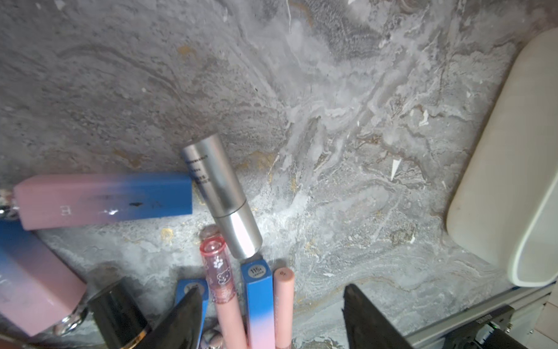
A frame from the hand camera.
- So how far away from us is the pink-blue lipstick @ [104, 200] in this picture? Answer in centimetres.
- 9.9 centimetres.
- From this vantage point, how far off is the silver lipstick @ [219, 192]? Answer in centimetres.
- 11.5 centimetres.
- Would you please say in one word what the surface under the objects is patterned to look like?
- Marble
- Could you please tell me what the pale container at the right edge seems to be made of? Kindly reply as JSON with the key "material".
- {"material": "plastic"}
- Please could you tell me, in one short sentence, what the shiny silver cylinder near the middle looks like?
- It looks like a closed lipstick tube.
